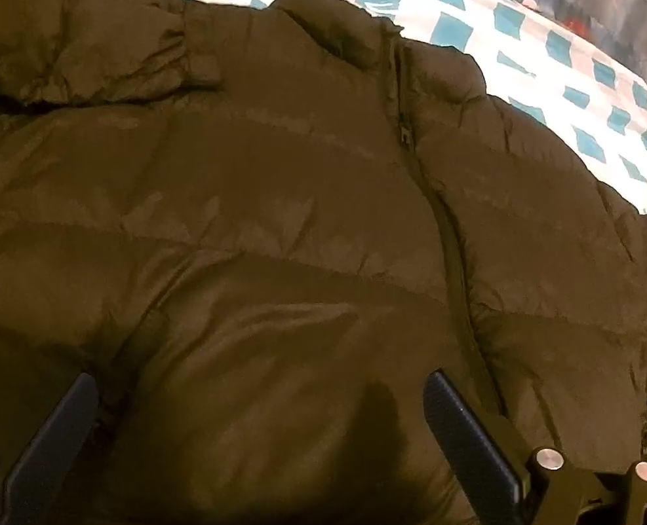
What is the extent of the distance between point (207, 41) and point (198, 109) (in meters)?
0.086

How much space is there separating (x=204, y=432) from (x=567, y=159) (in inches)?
17.11

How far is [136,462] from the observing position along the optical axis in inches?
4.32

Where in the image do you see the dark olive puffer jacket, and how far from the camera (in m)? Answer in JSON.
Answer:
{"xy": [248, 199], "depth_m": 0.182}

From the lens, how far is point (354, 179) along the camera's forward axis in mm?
225

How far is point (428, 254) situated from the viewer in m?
0.208

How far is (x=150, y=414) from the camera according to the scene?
11.9 centimetres

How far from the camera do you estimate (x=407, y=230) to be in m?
0.214

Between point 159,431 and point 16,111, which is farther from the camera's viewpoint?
point 16,111

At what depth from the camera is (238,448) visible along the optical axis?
12.1 centimetres

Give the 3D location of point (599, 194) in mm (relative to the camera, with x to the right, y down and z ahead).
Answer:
(311, -73, 369)

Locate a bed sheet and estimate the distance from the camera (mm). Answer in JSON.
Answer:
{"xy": [556, 49], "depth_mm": 538}

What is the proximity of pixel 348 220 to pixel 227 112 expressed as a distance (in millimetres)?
97

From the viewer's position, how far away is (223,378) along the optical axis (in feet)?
0.435

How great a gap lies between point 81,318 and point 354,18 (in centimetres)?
34.5

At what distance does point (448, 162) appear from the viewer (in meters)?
0.294

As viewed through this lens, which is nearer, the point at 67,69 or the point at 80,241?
the point at 80,241

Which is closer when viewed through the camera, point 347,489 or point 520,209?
point 347,489

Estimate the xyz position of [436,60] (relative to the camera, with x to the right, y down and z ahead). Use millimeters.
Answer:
(122, -202, 365)
